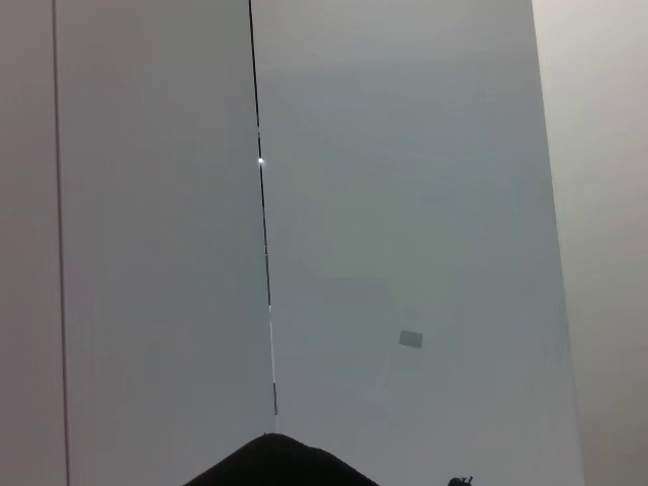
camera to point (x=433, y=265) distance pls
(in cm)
It's roughly 86.3 centimeters from the lens.
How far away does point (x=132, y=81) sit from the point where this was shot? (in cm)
Maybe 65.7 centimeters.
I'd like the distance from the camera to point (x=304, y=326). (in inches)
Depth: 35.8 inches.
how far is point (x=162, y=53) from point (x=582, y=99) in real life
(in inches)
Around 56.4 inches.
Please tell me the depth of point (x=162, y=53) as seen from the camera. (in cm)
I'd say 72.2 centimeters.
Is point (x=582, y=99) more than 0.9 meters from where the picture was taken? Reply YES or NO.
YES
